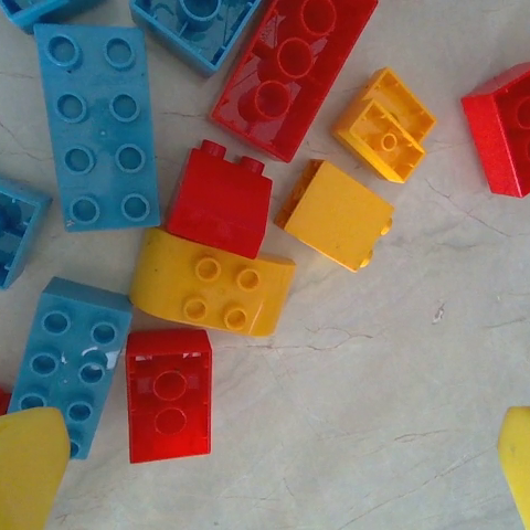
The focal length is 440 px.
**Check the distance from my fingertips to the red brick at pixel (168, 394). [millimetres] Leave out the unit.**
88

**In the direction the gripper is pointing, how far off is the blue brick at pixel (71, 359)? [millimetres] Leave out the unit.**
58

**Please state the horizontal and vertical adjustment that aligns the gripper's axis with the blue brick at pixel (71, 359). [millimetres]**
left 76 / down 26

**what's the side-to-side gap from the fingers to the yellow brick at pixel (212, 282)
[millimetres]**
left 26

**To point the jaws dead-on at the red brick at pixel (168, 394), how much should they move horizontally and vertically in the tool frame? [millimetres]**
left 44 / down 46

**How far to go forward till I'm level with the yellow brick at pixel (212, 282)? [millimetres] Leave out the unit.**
76

